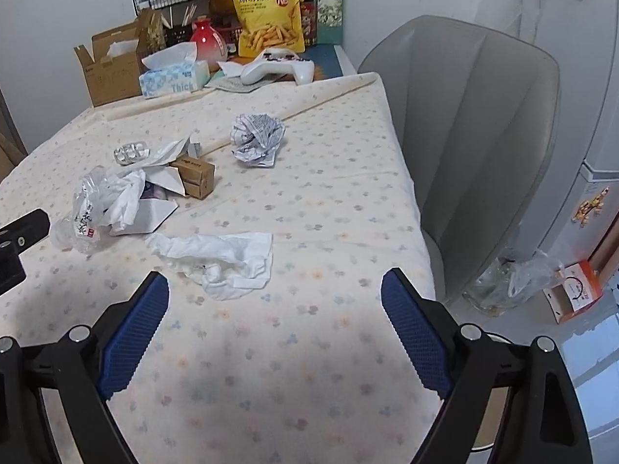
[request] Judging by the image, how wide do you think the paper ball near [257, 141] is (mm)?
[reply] ~63 mm.
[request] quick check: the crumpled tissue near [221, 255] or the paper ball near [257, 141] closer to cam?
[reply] The crumpled tissue.
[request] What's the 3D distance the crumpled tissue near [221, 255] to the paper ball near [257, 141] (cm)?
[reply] ~17.8 cm.
